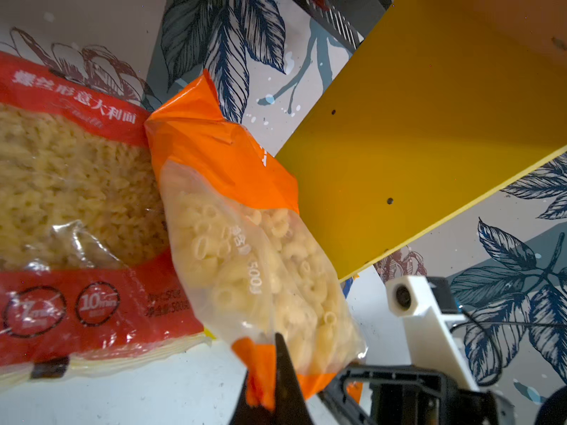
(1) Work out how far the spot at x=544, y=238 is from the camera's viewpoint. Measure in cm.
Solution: 53.4 cm.
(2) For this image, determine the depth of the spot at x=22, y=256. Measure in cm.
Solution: 10.7 cm.
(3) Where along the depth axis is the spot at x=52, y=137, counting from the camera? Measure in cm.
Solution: 14.3 cm.
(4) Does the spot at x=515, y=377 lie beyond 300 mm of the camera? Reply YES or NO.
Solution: YES.
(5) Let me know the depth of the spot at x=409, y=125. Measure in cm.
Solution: 22.4 cm.
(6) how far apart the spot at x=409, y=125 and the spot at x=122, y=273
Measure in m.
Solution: 0.252 m.
